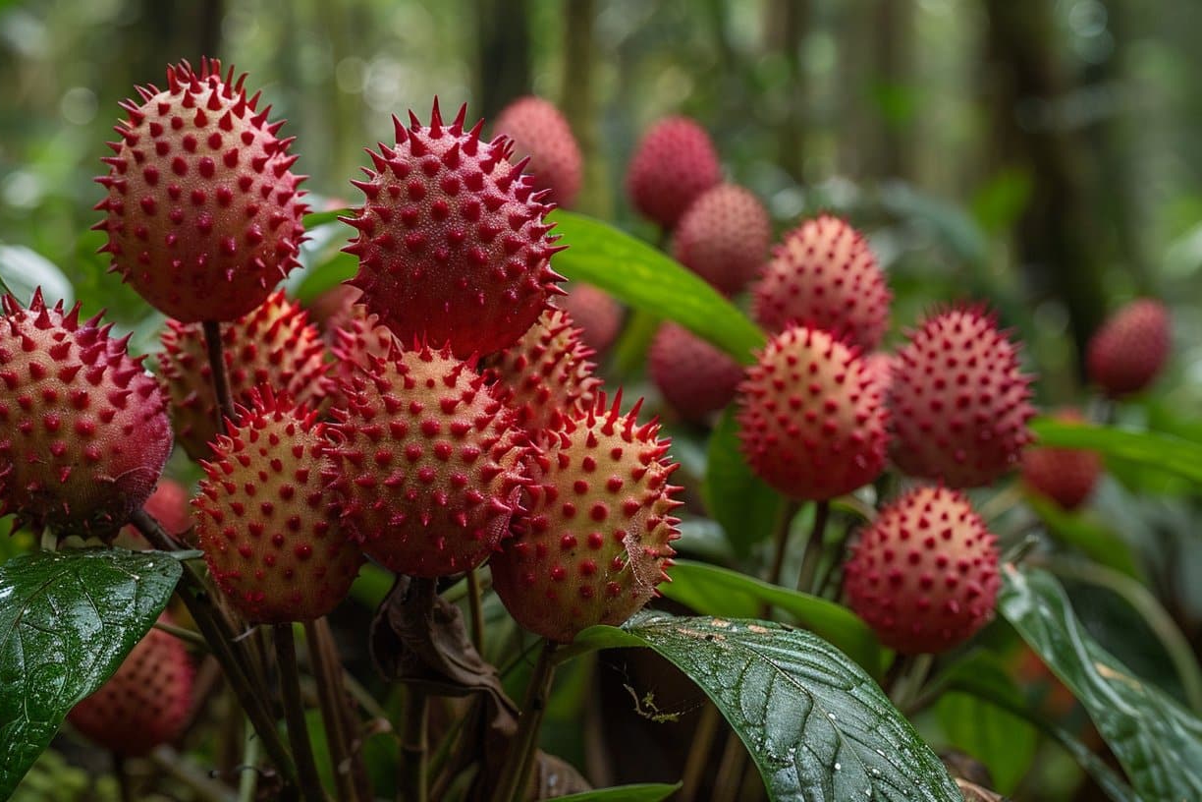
the green leaf at <650, 284> depth from viewpoint = 38 cm
straight-line distance the fruit stem at <221, 649> to the dark green leaf at <796, 603> = 13 cm
the dark green leaf at <796, 603> farther than the spiky fruit at <201, 197> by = 5 cm
depth to the fruit stem at <221, 649> = 29 cm
sensor-to-point <621, 594> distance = 28 cm
camera-to-point <737, 261> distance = 48 cm
point <621, 594> / the green leaf at <650, 284> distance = 12 cm
point <945, 406> or point <469, 232> farther away = point <945, 406>
